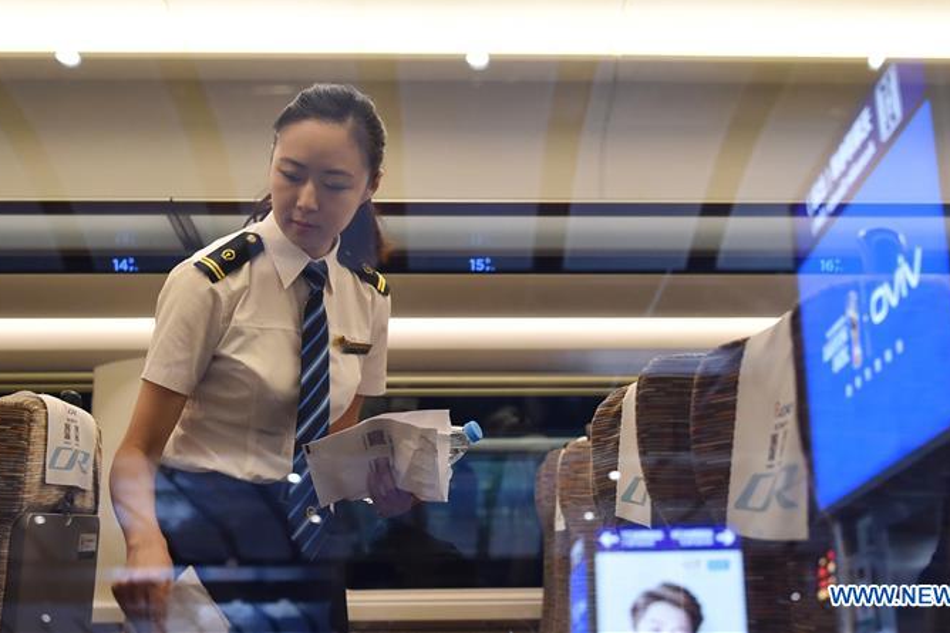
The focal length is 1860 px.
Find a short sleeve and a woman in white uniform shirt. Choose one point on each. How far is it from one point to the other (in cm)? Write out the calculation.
Short sleeve: at (184, 330), depth ≈ 319.4 cm
Woman in white uniform shirt: at (256, 371), depth ≈ 318.7 cm
Difference across the image ≈ 14.3 cm
Depth difference = 319.4 − 318.7 = 0.7 cm
Total distance = √(difference across the image² + depth difference²) = √(14.3² + 0.7²) = 14.3 cm
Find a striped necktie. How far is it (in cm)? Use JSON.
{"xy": [309, 414], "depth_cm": 317.4}
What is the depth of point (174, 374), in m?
3.194
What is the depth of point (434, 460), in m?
3.203
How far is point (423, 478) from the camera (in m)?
3.207
